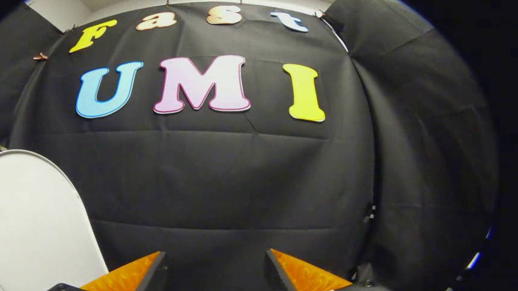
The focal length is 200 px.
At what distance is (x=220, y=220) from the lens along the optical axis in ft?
1.956

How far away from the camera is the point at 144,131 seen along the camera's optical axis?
614 millimetres

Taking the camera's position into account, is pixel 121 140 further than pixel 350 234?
No

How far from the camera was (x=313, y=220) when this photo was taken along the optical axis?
2.182ft

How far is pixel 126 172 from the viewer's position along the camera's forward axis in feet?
1.848

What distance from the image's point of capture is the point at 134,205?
54.0 cm

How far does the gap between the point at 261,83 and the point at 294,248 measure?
2.392 ft

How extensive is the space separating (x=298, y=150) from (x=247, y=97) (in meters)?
0.289

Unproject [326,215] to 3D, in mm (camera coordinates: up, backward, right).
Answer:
(-290, -681, 271)

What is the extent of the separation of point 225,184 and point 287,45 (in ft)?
2.648

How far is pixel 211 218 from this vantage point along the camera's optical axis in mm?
591

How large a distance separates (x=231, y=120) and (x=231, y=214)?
0.374 m

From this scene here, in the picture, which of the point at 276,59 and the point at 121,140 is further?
the point at 276,59

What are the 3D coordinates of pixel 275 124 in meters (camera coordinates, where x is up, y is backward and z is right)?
(0.089, -0.722, 0.062)

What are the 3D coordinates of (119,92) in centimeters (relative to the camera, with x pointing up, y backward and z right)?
(27.8, -62.8, -53.5)

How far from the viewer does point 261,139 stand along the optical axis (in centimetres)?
69.6

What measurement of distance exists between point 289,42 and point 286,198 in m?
0.845

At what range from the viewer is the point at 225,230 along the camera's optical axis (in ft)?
1.939

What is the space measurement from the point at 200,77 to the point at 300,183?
0.587 m

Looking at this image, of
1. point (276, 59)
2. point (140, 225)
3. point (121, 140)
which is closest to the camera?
point (140, 225)

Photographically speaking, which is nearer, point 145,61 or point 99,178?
point 99,178

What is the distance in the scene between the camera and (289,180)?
682 millimetres

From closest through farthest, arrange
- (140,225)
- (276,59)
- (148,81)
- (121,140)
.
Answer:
(140,225) → (121,140) → (148,81) → (276,59)
